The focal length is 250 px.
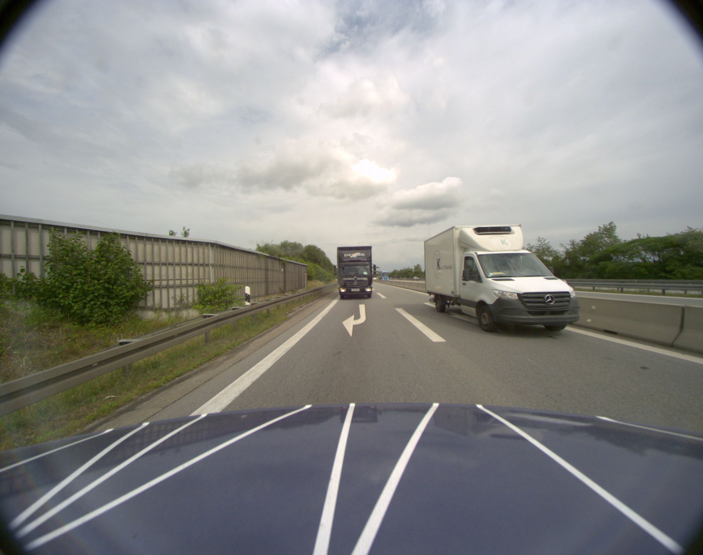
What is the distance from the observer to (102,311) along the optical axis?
20.5ft

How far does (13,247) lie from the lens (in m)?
5.66

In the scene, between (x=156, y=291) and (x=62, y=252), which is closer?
(x=62, y=252)

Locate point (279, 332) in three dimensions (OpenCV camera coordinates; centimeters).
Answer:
(-228, 163, 771)

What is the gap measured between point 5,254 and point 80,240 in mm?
1236

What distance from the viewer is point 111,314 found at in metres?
6.26

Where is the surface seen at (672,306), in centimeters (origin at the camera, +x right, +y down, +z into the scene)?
(1418, 115, 1095)

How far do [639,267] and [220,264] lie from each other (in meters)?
57.1

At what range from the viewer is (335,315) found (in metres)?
10.7

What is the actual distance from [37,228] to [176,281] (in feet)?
10.6

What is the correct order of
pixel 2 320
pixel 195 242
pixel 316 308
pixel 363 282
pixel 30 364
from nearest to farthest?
pixel 30 364 → pixel 2 320 → pixel 195 242 → pixel 316 308 → pixel 363 282

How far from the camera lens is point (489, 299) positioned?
23.3 feet

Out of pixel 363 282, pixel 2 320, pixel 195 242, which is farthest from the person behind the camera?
pixel 363 282

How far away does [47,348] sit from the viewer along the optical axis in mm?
5336

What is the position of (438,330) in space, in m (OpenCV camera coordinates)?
(2.57, 1.50, 7.39)

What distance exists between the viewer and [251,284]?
42.2 ft

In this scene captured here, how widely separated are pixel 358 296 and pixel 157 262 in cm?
1471

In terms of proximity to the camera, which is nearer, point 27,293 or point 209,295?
point 27,293

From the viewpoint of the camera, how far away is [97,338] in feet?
19.1

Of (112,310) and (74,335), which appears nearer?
(74,335)

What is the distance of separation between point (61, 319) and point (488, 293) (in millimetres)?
10857

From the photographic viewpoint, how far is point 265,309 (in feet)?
28.6

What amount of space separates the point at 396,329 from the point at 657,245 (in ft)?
177
